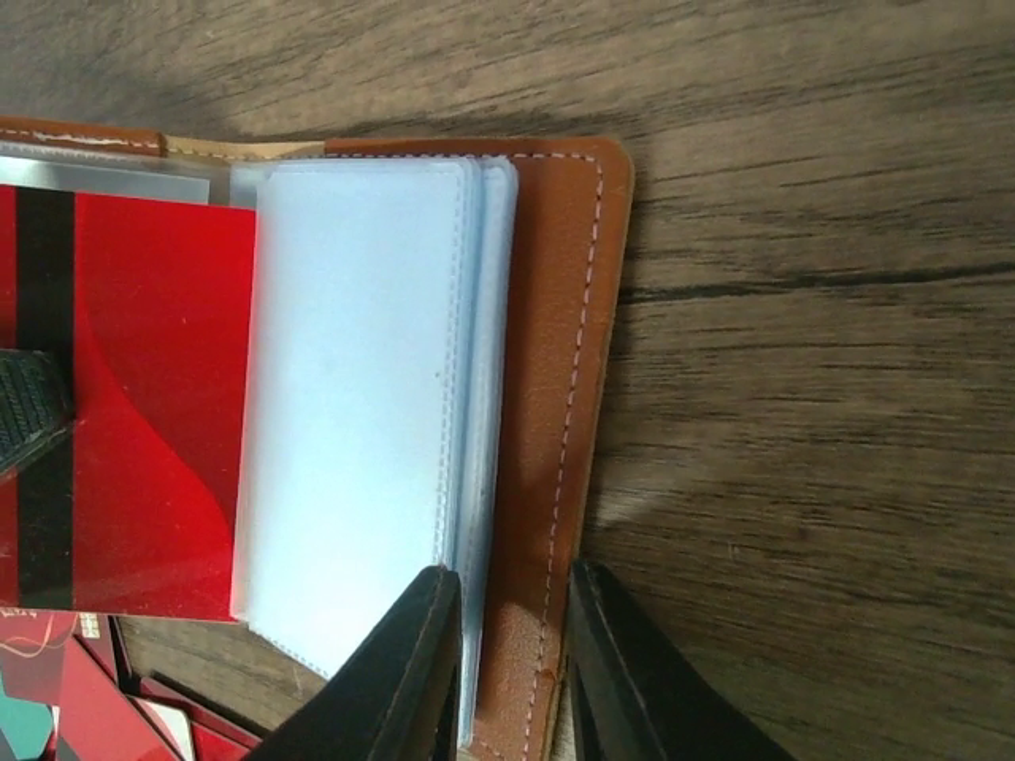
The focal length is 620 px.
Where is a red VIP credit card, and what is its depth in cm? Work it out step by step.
Location: (121, 286)
Opposite edges: (102, 611), (128, 199)
Apparent size = √((128 − 102)² + (611 − 199)²) = 413 px
Real size ≈ 8.5 cm
Distance = focal length × real size ÷ apparent size = 620 × 8.5 ÷ 413 = 12.8 cm
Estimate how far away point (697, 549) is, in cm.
8.8
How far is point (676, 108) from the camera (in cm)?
8.4
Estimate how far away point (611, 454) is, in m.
0.093
